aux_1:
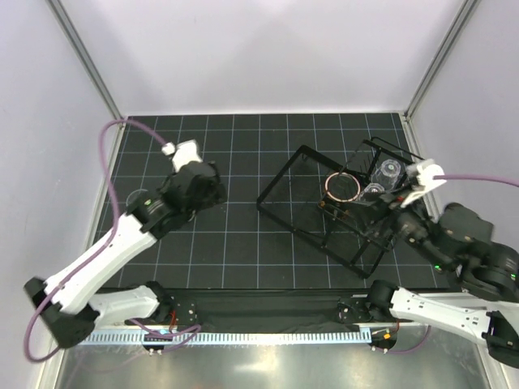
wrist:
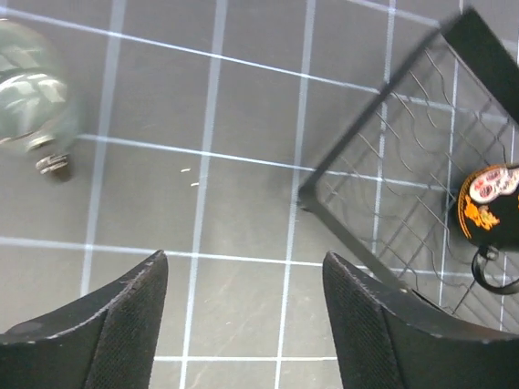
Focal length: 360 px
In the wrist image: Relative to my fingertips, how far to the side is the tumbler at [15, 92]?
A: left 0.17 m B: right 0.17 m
A
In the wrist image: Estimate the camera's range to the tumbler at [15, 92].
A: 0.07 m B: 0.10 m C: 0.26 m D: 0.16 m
C
